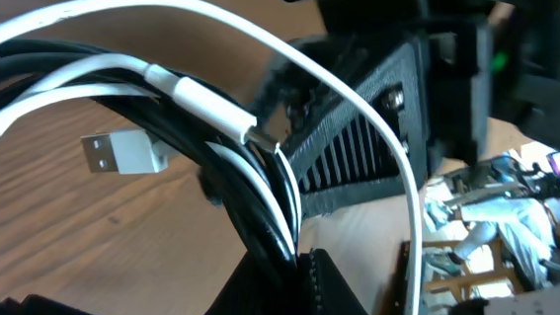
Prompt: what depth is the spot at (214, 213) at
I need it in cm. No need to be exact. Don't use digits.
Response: Thirty-seven centimetres

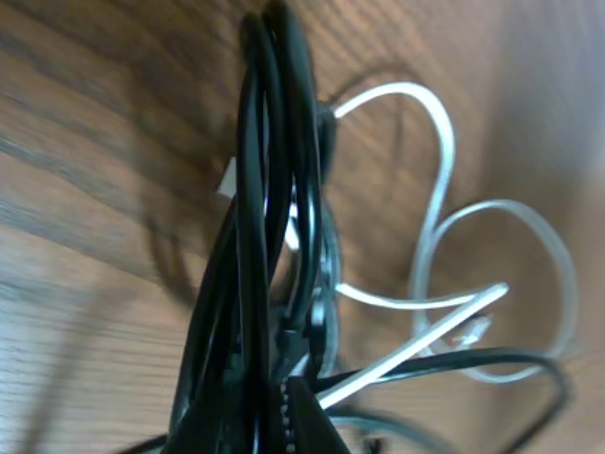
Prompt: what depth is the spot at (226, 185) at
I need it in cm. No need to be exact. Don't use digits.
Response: Fifteen centimetres

